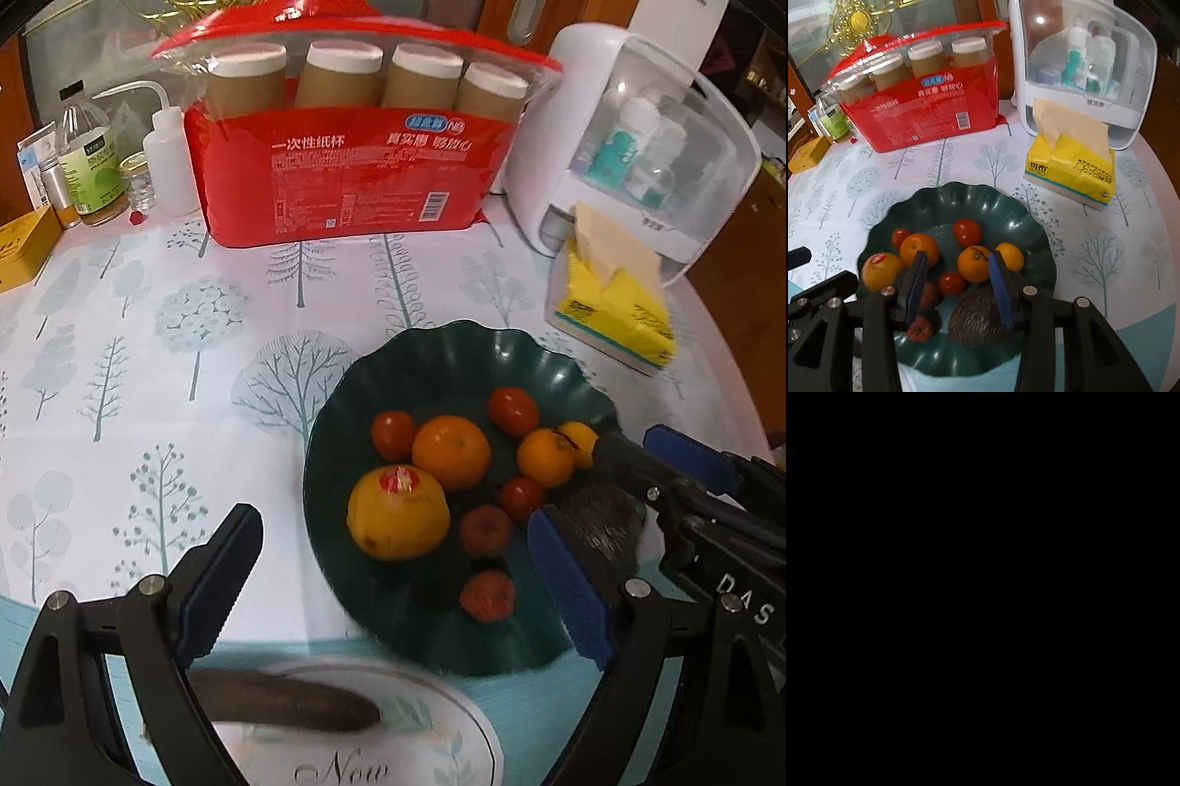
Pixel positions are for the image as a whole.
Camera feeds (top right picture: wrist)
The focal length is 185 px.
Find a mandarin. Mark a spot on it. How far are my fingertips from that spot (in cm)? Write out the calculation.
Where the fingertips would meet: pixel (959, 258), depth ≈ 12.9 cm
Mandarin: pixel (973, 264), depth ≈ 17.8 cm
Forward = object depth − fingertip depth = 17.8 − 12.9 = 4.9 cm
Right of the fingertips ≈ 1.5 cm
Down from the fingertips ≈ 2.0 cm
Distance = √(forward² + right² + down²) = √(4.9² + 1.5² + 2.0²) = 5.5 cm
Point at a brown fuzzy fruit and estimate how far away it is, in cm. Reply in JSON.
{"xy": [978, 314], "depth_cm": 13.3}
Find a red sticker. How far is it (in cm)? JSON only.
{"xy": [877, 259], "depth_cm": 18.3}
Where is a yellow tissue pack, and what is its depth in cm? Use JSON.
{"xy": [1071, 172], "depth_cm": 20.1}
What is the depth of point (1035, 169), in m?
0.234
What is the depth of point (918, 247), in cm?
19.5
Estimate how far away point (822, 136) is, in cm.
45.4
